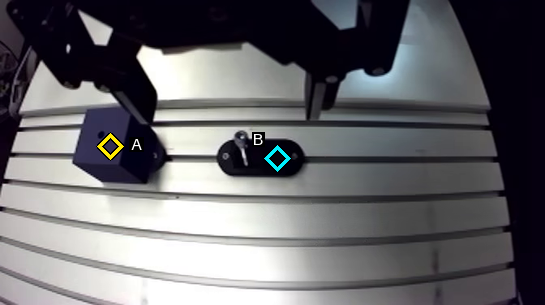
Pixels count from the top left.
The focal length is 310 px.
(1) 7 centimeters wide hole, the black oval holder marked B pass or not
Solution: yes
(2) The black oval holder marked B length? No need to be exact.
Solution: 10 centimeters
